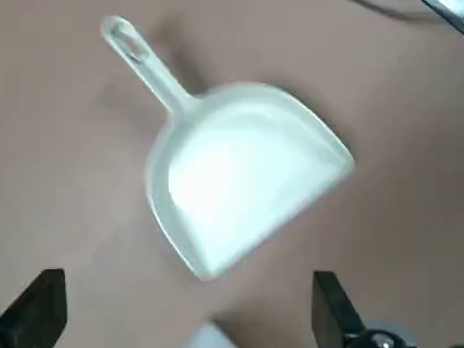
How far is the dustpan seen at (238, 168) laterally from where the fingertips are in mm? A rough figure will do.
Answer: right: 32 millimetres
Forward gap along the approach axis between gripper tips and the dustpan seen at (238, 168) in mm? A rough figure will do.
Answer: 364 millimetres
